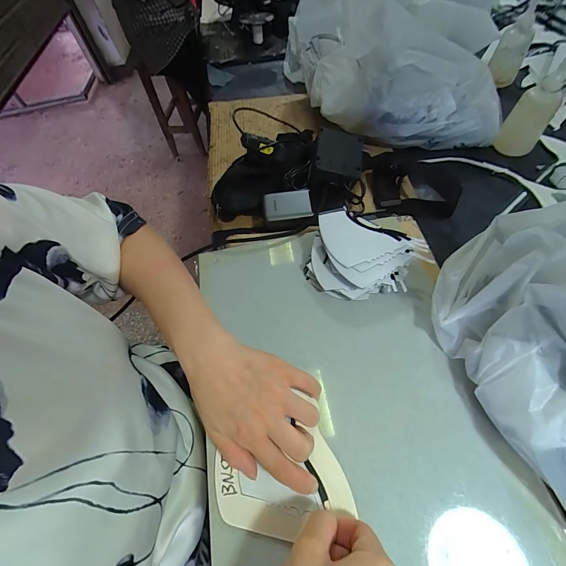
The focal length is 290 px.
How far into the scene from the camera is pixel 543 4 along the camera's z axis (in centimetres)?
77.6

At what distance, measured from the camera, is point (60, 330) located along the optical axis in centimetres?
20.8

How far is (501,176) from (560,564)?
51.4 cm

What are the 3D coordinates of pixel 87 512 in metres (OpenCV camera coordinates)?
(-0.126, 0.147, 0.187)

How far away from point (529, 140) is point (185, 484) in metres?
0.744

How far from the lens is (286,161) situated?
480 millimetres

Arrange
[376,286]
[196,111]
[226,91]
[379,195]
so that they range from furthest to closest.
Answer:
[196,111], [226,91], [379,195], [376,286]

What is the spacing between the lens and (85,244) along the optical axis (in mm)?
284

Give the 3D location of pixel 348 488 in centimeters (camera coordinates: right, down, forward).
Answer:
(5.8, 18.0, 25.5)

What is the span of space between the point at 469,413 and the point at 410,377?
5.8 cm

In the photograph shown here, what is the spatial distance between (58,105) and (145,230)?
8.244 ft

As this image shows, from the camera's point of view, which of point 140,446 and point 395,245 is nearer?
point 140,446

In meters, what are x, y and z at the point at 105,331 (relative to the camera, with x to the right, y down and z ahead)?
(-0.157, 0.043, 0.259)

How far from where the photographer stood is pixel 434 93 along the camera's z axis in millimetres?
463

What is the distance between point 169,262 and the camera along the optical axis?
1.042 feet

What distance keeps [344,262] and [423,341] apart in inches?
4.81

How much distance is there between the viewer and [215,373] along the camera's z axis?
0.828ft

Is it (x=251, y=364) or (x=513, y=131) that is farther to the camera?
(x=513, y=131)

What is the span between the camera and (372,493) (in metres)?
0.254

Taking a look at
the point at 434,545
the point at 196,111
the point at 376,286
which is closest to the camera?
the point at 434,545

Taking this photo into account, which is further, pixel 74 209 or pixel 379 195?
pixel 379 195

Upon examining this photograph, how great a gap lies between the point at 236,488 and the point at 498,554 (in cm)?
21.4

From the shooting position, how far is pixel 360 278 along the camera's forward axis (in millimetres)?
326
